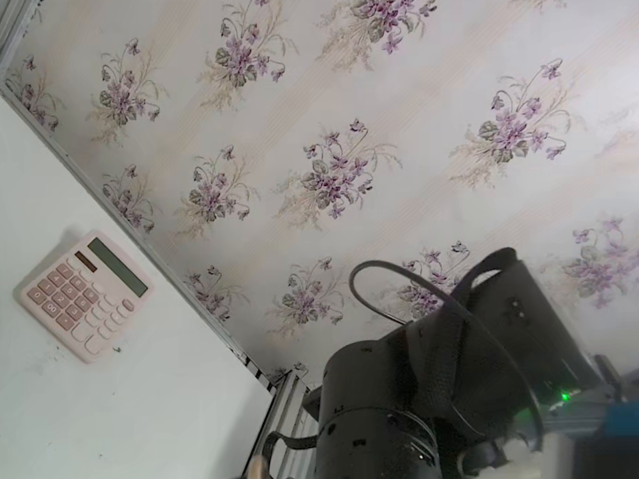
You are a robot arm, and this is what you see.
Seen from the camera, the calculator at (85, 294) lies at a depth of 0.549 m.
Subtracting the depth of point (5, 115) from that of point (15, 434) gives -0.235 m.
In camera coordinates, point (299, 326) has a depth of 0.813 m.
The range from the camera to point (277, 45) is 0.678 m.
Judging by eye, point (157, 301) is 0.668 m from the camera.
